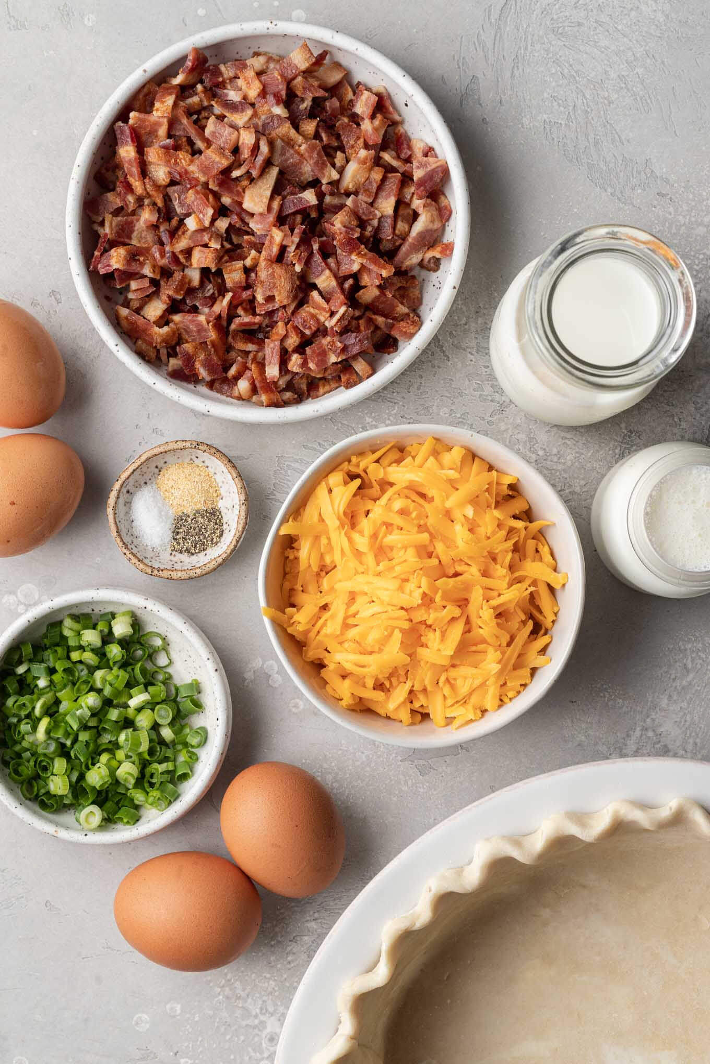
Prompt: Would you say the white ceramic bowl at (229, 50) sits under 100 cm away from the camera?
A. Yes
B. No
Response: A

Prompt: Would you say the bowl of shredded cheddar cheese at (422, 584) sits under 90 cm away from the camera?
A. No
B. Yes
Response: B

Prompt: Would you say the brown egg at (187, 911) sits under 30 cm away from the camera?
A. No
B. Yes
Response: A

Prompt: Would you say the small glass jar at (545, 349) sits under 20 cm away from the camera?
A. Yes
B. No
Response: B

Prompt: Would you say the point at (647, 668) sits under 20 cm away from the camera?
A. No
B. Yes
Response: A

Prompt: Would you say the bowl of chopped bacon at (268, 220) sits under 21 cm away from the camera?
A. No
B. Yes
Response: A

